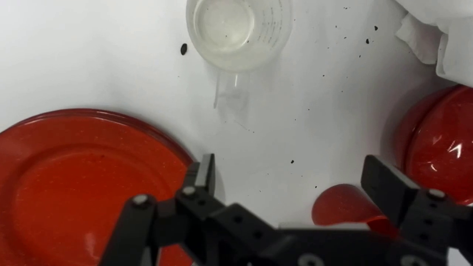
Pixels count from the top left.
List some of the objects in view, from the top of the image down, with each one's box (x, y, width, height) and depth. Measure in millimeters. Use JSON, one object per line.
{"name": "crumpled white paper towel", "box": [396, 0, 77, 87], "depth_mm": 304}
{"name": "clear measuring cup", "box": [186, 0, 107, 108], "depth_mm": 291}
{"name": "red bowl", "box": [394, 86, 79, 118], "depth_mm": 368}
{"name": "red plate", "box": [0, 109, 192, 157], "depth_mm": 304}
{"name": "red cup", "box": [312, 184, 86, 54], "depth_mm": 339}

